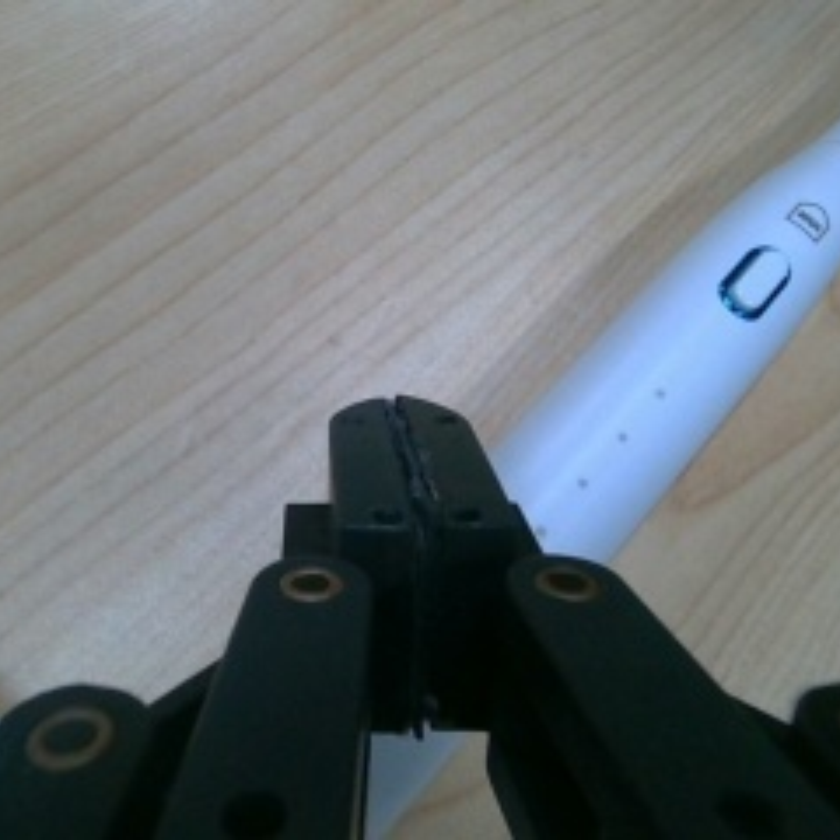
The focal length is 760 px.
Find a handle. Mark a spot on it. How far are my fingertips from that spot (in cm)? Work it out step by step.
Where the fingertips would meet: at (379, 433), depth ≈ 11.2 cm
Handle: at (687, 330), depth ≈ 12.2 cm
Ahead = object depth − fingertip depth = 12.2 − 11.2 = 1.0 cm
Right of the fingertips ≈ 5.0 cm
Down from the fingertips ≈ -1.6 cm
Distance = √(ahead² + right² + down²) = √(1.0² + 5.0² + (-1.6)²) = 5.3 cm
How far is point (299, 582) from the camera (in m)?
0.074
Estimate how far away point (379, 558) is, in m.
0.078
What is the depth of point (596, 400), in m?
0.114
